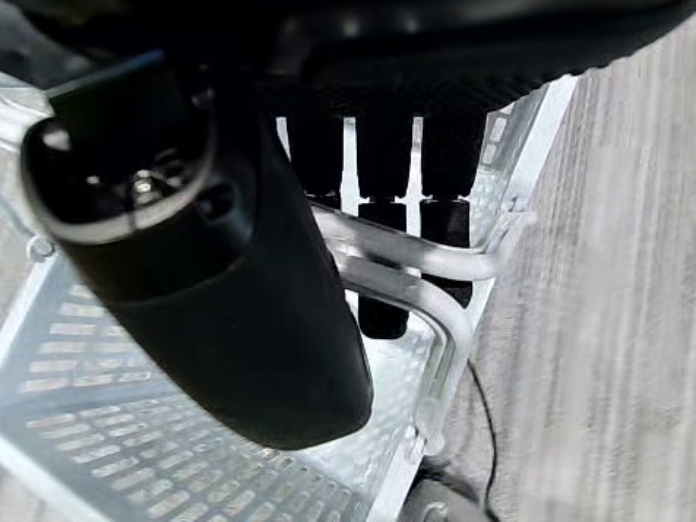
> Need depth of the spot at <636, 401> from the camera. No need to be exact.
Approx. 22in
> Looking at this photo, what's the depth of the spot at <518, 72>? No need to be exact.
Approx. 3in
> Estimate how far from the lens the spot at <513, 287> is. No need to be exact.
Approx. 24in
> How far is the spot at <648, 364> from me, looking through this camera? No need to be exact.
Approx. 23in
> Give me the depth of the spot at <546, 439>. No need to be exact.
Approx. 23in
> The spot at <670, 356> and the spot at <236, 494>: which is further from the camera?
The spot at <670, 356>
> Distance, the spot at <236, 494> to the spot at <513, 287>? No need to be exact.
Approx. 18in
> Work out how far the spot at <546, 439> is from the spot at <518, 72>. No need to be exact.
Approx. 24in
